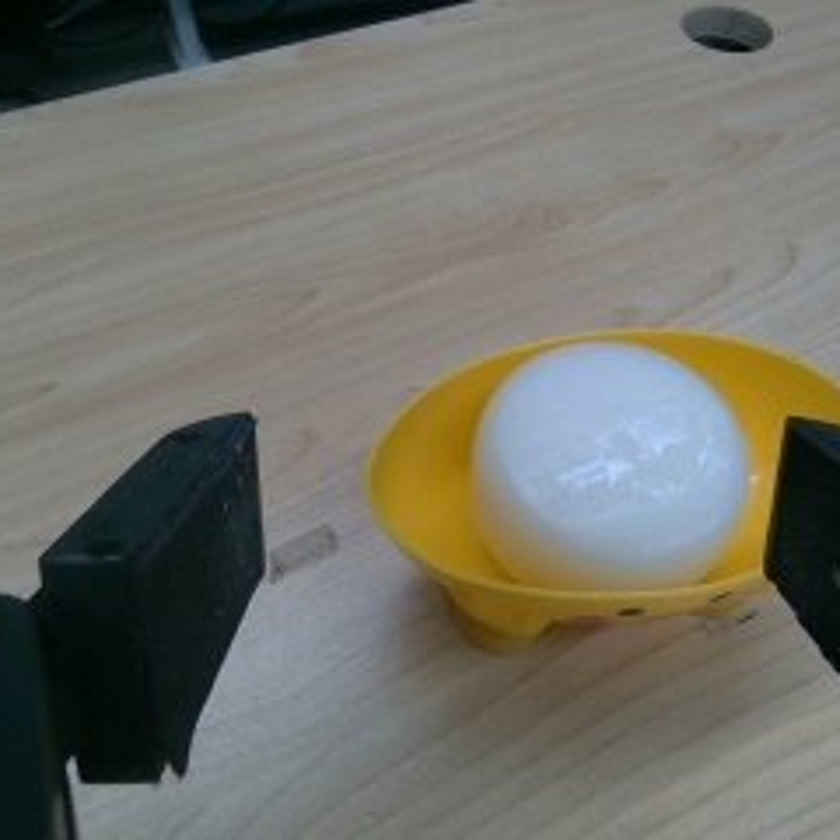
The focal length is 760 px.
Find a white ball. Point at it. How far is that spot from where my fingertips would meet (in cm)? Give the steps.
Where the fingertips would meet: pixel (506, 471), depth ≈ 11.4 cm
White ball: pixel (607, 446), depth ≈ 17.5 cm
Forward = object depth − fingertip depth = 17.5 − 11.4 = 6.1 cm
Right of the fingertips ≈ 2.8 cm
Down from the fingertips ≈ -0.2 cm
Total distance = √(forward² + right² + down²) = √(6.1² + 2.8² + (-0.2)²) = 6.7 cm
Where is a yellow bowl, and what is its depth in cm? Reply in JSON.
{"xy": [771, 390], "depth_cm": 20.5}
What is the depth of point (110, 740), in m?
0.069
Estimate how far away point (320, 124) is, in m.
0.355
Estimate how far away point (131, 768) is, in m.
0.070
